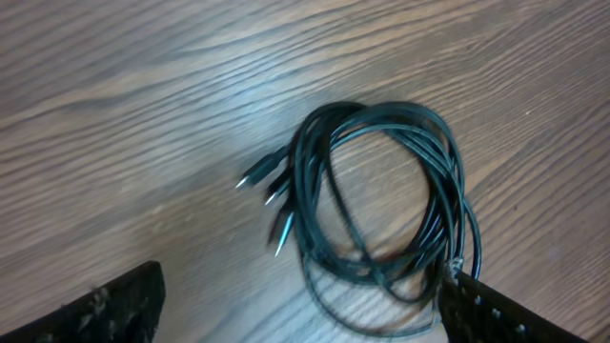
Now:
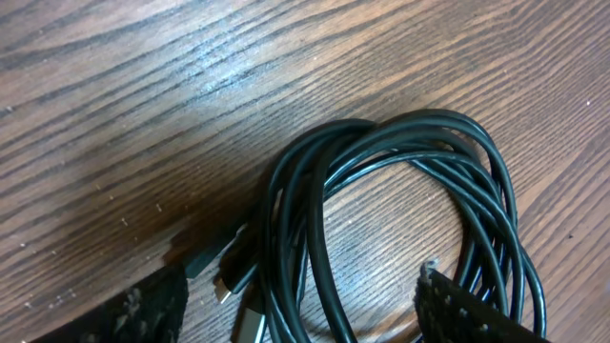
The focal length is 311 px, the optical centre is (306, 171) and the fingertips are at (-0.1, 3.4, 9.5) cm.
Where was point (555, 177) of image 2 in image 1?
[502, 162]
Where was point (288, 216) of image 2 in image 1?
[311, 149]
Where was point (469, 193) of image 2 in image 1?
[430, 157]
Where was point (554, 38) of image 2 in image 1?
[499, 66]
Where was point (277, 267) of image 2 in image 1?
[303, 178]
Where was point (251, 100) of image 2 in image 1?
[294, 87]
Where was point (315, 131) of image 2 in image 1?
[332, 108]
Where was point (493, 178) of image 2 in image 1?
[449, 153]
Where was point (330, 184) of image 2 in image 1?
[338, 137]
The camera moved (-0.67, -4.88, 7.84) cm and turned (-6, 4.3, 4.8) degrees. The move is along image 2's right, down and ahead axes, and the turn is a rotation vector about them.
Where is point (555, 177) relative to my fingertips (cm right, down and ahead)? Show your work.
Match in image 1: (502, 162)
Lens distortion: small
With the camera's turn undone = (502, 162) rotated by (6, -4.3, -4.8) degrees = (470, 115)
Shift in x = 470 - 555 = -85 px
Pixels from centre = 470 - 306 = 164 px
Depth = (focal length * move right - pixels from centre * move ahead) / shift = (311 * (-0.67) - 164 * 7.84) / (-85) = (-208.37 - 1285.76) / (-85) = -1494.13 / (-85) = 17.6 cm
Right of the camera ~ 14.3 cm
Down from the camera ~ 0.3 cm
Offset = (right, down, depth) - fingertips = (14.3, 0.3, 17.6) - (-0.1, 3.4, 9.5) = (14.4, -3.1, 8.1) cm
Between the fingers? no
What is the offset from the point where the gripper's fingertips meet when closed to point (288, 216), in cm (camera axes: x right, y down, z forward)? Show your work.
Match in image 1: (311, 149)
Lens distortion: small
With the camera's turn undone = (311, 149) rotated by (6, -4.3, -4.8) degrees = (284, 116)
Shift in y = 116 - 216 = -100 px
Pixels from centre = 116 - 171 = -55 px
Depth = (focal length * move down - pixels from centre * move ahead) / shift = (311 * (-4.88) - (-55) * 7.84) / (-100) = (-1517.68 - (-431.2)) / (-100) = -1086.48 / (-100) = 10.9 cm
Right of the camera = (x - centre x) * depth / focal length = (288 - 306) * 10.9 / 311 = -0.6 cm
Down from the camera = (y - centre y) * depth / focal length = (216 - 171) * 10.9 / 311 = 1.6 cm
Offset = (right, down, depth) - fingertips = (-0.6, 1.6, 10.9) - (-0.1, 3.4, 9.5) = (-0.5, -1.8, 1.4) cm
Between the fingers? no
